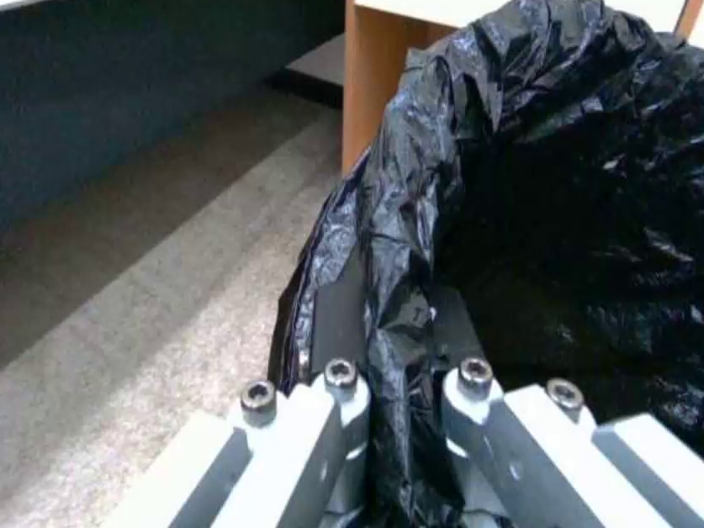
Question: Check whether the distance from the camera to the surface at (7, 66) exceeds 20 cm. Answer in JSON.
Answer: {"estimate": true}

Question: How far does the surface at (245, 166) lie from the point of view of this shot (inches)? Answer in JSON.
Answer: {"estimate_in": 33.8}

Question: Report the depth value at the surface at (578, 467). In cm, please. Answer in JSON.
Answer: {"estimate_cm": 6.7}

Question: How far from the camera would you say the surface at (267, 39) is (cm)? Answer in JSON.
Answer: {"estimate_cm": 61.3}

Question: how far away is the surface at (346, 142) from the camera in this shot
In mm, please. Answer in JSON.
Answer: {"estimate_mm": 674}

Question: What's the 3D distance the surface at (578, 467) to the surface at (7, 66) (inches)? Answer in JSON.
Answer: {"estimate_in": 17.6}

